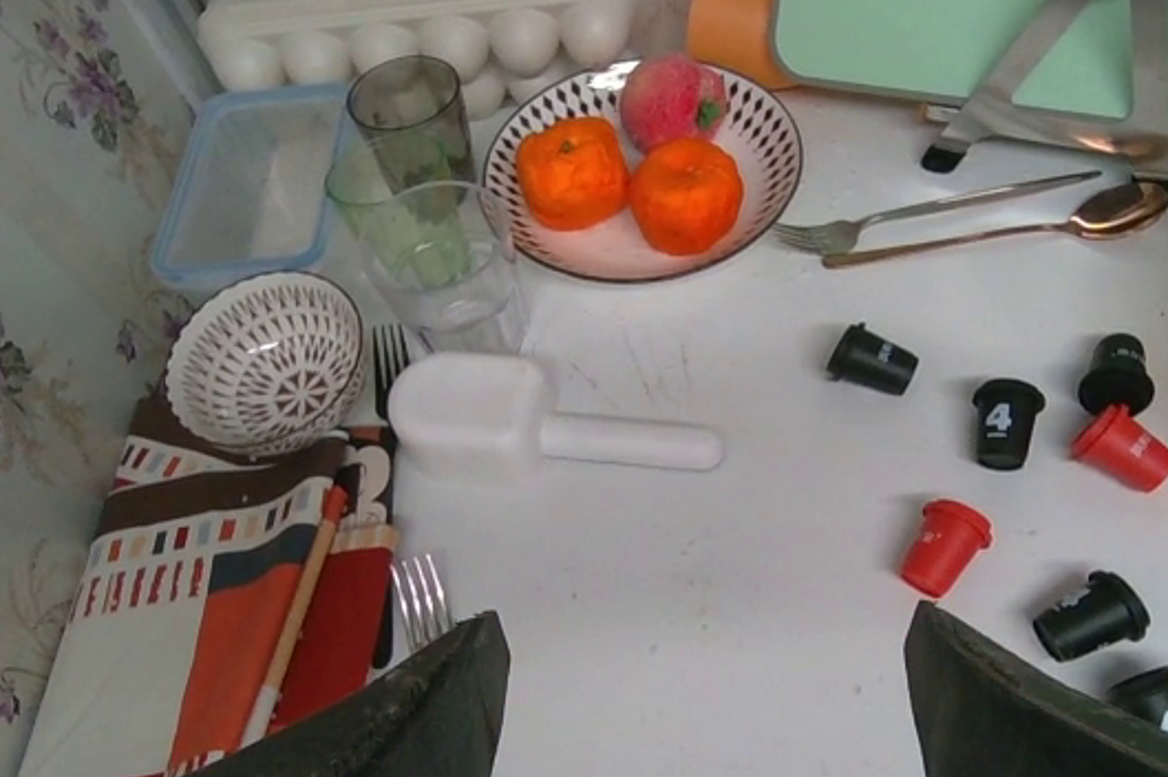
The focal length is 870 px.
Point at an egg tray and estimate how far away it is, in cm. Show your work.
Location: (513, 27)
Endpoints: (214, 69), (627, 24)
Size in pixels = √((627 − 214)² + (69 − 24)²) = 415 px
True size ≈ 28.2 cm
Depth = focal length × true size / size in pixels = 870 × 28.2 / 415 = 59.1 cm
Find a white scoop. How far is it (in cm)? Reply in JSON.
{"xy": [475, 416], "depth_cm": 46.4}
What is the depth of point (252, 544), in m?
0.460
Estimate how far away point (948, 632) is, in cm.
12.6
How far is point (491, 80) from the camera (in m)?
0.603
